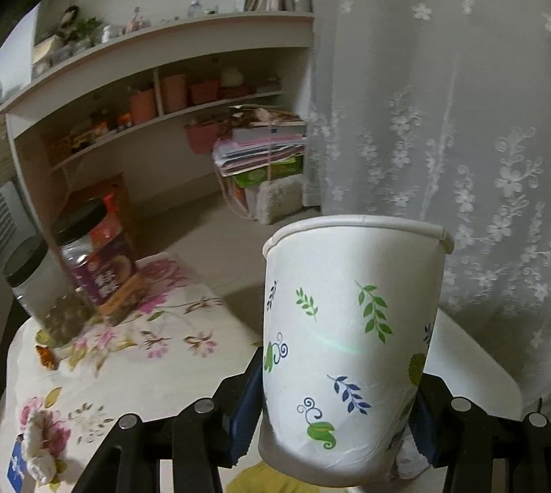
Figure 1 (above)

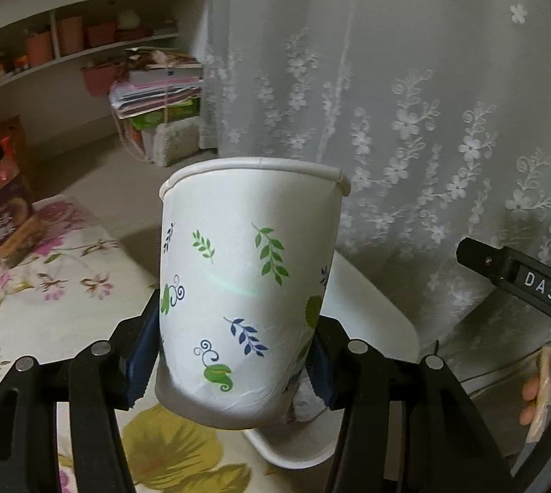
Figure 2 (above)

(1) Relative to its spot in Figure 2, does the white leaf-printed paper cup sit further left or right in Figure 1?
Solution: right
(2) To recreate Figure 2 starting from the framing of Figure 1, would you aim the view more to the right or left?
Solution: right
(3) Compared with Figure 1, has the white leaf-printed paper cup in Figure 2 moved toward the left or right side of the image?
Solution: left
